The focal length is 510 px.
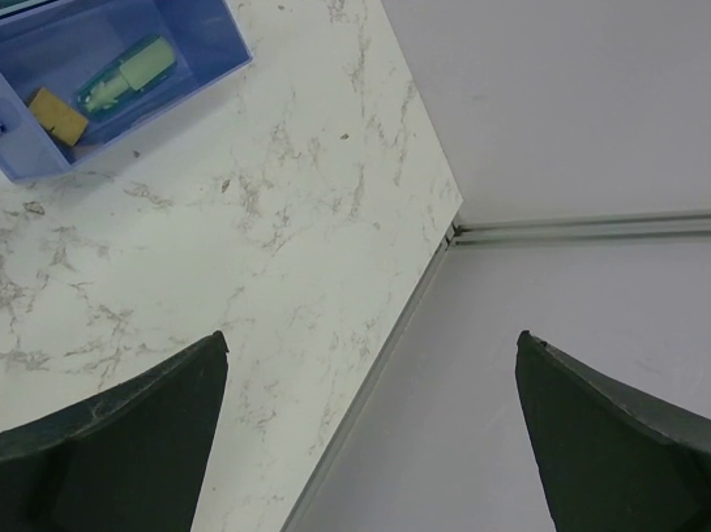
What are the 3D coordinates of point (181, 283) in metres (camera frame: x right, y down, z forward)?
(-0.139, 0.014, 0.413)

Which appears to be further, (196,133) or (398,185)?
(398,185)

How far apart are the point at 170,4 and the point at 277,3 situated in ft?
0.463

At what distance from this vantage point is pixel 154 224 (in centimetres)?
39.6

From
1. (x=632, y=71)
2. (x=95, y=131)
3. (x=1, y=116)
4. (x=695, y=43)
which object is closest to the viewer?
(x=1, y=116)

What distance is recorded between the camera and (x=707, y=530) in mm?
61

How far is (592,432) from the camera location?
0.305ft

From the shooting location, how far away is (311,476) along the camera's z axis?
1.733 ft

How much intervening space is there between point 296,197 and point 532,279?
357 millimetres

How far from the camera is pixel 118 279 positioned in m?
0.374

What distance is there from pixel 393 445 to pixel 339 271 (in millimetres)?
215

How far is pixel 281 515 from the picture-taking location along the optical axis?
1.609 ft

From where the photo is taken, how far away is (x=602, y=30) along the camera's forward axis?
1.743ft

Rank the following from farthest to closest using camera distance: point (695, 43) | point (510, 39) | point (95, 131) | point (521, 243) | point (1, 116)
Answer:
point (521, 243) → point (510, 39) → point (695, 43) → point (95, 131) → point (1, 116)

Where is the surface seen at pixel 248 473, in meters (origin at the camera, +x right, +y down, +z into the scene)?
(-0.097, 0.189, 0.461)

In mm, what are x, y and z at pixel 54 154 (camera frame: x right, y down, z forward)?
(-157, -58, 272)

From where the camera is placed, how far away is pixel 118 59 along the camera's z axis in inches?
14.30

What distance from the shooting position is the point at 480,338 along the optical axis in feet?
2.139

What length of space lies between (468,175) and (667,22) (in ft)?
1.018

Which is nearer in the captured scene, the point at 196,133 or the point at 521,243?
the point at 196,133

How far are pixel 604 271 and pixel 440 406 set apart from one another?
27.1 cm

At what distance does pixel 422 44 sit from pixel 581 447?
630 mm

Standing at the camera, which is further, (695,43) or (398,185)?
(398,185)
